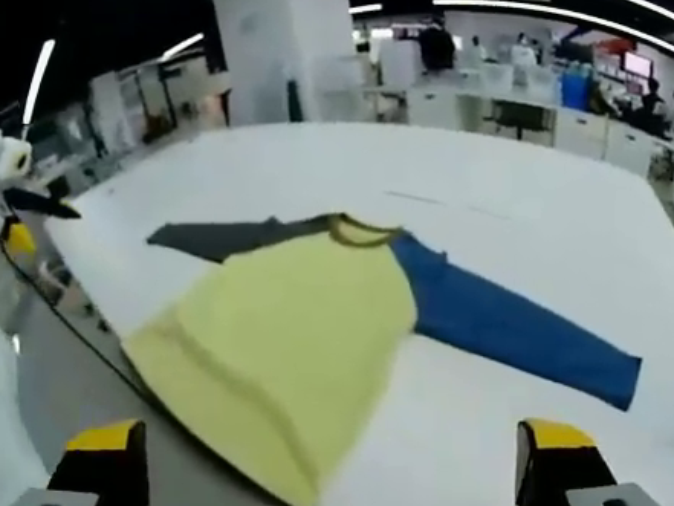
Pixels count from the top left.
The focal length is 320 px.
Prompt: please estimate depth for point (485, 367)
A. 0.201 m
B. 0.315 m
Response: B. 0.315 m

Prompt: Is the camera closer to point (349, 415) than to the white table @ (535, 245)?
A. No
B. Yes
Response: B. Yes

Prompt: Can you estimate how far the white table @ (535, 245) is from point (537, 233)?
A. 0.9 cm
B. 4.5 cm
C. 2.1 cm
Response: B. 4.5 cm

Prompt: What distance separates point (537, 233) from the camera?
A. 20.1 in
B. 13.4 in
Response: A. 20.1 in

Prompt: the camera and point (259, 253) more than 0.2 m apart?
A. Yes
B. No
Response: A. Yes

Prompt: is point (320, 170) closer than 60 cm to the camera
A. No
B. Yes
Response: A. No

